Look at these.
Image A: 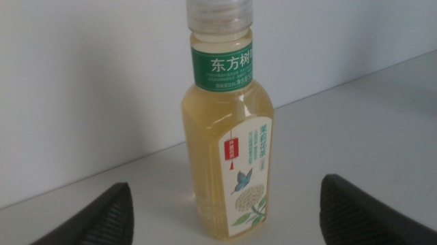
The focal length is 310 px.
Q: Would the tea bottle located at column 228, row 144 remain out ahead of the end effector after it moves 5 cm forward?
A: Yep.
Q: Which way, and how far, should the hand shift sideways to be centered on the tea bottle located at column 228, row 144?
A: Taken left-right from the claw, the tea bottle located at column 228, row 144 is located 0.4 cm to the right.
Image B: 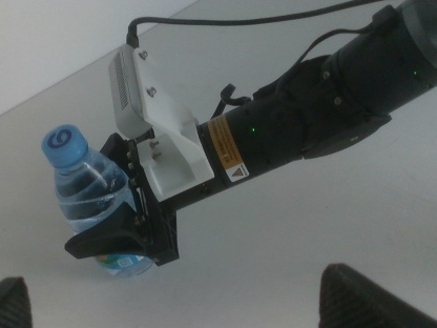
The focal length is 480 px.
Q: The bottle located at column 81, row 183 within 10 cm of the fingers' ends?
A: Nope.
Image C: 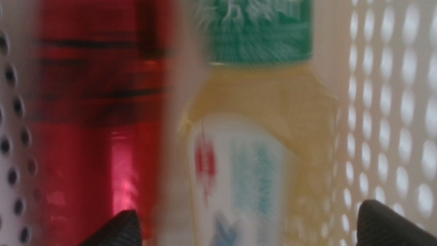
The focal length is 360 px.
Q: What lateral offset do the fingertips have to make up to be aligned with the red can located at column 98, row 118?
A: To line the gripper up with the red can located at column 98, row 118, it needs to move 7.7 cm to the left.
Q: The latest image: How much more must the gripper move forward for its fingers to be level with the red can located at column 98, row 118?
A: Along where the gripper points, the separation between its tips and the red can located at column 98, row 118 is 7.7 cm.
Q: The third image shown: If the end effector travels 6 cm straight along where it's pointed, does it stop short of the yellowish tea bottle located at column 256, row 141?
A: Yep.
